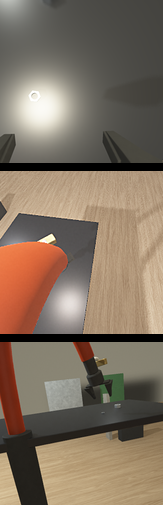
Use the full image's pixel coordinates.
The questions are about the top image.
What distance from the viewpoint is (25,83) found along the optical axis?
20.2 cm

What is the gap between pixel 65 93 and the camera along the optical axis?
0.213 meters

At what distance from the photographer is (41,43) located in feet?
0.713

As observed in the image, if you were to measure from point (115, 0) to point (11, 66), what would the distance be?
18.8cm

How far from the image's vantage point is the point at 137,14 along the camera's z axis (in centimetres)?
26.1

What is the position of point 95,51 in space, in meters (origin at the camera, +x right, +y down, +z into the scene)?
(0.019, -0.042, 0.234)

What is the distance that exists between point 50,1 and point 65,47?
0.241ft

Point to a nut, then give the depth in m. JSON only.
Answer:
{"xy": [33, 92], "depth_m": 0.196}

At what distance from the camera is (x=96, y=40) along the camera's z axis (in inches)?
9.34

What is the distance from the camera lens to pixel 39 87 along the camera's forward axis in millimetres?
206

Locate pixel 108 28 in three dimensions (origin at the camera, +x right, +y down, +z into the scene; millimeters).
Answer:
(39, -79, 246)

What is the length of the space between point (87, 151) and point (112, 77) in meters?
0.104

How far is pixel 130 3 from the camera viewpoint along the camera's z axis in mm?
263

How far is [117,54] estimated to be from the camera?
0.791 feet
